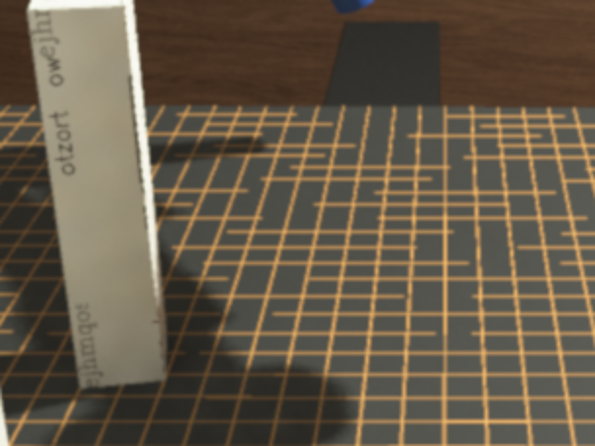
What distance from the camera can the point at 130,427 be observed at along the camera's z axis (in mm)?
576

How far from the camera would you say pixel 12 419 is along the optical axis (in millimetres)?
588

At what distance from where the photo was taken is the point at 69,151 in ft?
1.817

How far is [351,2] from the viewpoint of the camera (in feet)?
2.646

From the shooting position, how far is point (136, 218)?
0.570 meters

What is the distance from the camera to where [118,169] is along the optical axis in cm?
55.9

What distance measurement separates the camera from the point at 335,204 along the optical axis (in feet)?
2.547

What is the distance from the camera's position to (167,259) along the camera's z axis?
72.2 centimetres
